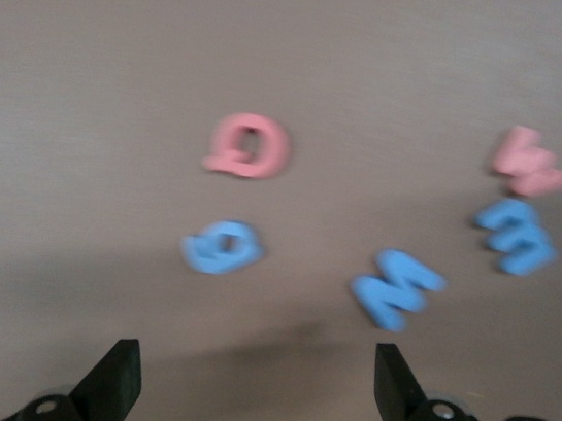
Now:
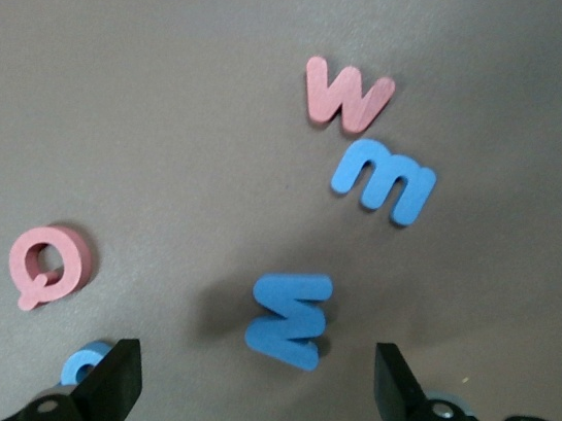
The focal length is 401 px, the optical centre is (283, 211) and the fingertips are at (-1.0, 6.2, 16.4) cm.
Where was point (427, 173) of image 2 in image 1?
[552, 251]
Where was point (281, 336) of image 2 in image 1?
[378, 295]
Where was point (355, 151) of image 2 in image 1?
[510, 206]
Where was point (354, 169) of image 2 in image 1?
[499, 217]
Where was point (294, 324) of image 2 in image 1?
[393, 292]
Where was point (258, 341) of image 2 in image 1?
[362, 289]
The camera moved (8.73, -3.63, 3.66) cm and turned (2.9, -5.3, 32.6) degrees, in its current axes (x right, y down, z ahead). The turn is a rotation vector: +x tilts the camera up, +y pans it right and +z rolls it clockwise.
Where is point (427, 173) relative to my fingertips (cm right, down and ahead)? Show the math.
Same point in image 1: (552, 251)
Lens distortion: small
Without the rotation = (552, 251) rotated by (-2.9, 5.3, -32.6) degrees = (590, 102)
Parallax in x = 590 - 427 = 163 px
Pixels from centre = 590 - 283 = 307 px
Depth = (focal length × move right - pixels from centre × move ahead) / parallax = (401 × 8.73 - 307 × 3.66) / 163 = (3500.73 - 1123.62) / 163 = 2377.11 / 163 = 14.6 cm
Right of the camera = (x - centre x) × depth / focal length = (427 - 283) × 14.6 / 401 = 5.2 cm
Down from the camera = (y - centre y) × depth / focal length = (173 - 211) × 14.6 / 401 = -1.4 cm
From the fingertips = (right, down, depth) - fingertips = (5.2, -1.4, 14.6) - (-1.0, 6.2, 16.4) = (6.2, -7.6, -1.8) cm
Is that point where the fingertips would close? no
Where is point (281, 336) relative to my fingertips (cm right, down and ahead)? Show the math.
Same point in image 1: (378, 295)
Lens distortion: small
Without the rotation = (378, 295) rotated by (-2.9, 5.3, -32.6) degrees = (455, 240)
Parallax in x = 455 - 281 = 174 px
Pixels from centre = 455 - 283 = 172 px
Depth = (focal length × move right - pixels from centre × move ahead) / parallax = (401 × 8.73 - 172 × 3.66) / 174 = (3500.73 - 629.52) / 174 = 2871.21 / 174 = 16.5 cm
Right of the camera = (x - centre x) × depth / focal length = (281 - 283) × 16.5 / 401 = -0.1 cm
Down from the camera = (y - centre y) × depth / focal length = (336 - 211) × 16.5 / 401 = 5.1 cm
From the fingertips = (right, down, depth) - fingertips = (-0.1, 5.1, 16.5) - (-1.0, 6.2, 16.4) = (0.9, -1.1, 0.1) cm
Is that point where the fingertips would close? yes
